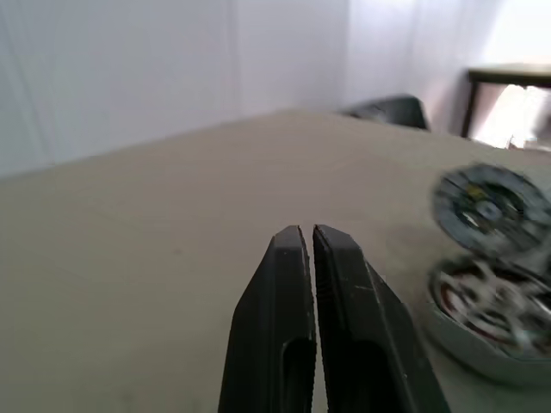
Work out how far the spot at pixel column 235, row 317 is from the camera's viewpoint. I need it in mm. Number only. 69
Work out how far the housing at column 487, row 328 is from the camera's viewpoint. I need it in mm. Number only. 206
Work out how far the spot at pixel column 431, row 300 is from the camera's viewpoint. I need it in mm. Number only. 226
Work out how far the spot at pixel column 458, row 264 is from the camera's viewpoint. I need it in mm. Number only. 251
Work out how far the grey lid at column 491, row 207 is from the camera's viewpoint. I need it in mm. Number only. 268
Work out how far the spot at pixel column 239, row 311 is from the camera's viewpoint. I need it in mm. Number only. 70
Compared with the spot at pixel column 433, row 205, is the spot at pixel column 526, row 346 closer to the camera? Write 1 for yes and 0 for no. 1
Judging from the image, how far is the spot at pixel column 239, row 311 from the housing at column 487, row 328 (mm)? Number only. 201
